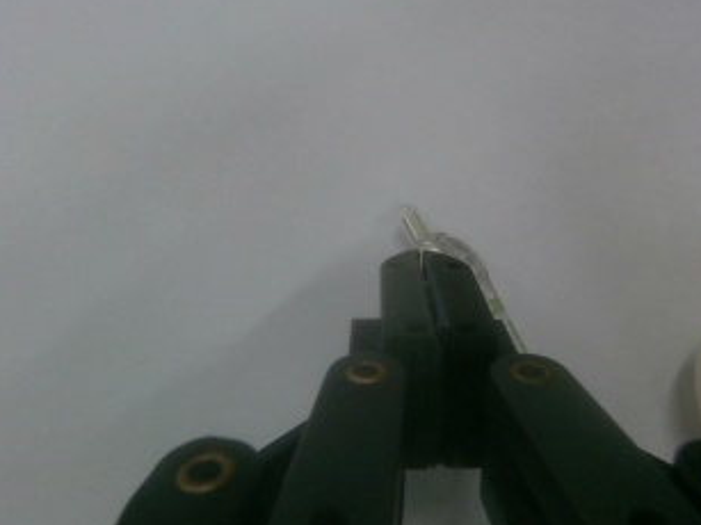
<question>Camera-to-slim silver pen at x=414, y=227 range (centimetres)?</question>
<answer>About 12.5 cm.</answer>
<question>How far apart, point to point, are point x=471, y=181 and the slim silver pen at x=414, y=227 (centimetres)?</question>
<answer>About 2.3 cm.</answer>
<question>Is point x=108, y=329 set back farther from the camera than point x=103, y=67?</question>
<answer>Nope.</answer>
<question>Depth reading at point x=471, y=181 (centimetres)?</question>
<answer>About 13.4 cm.</answer>
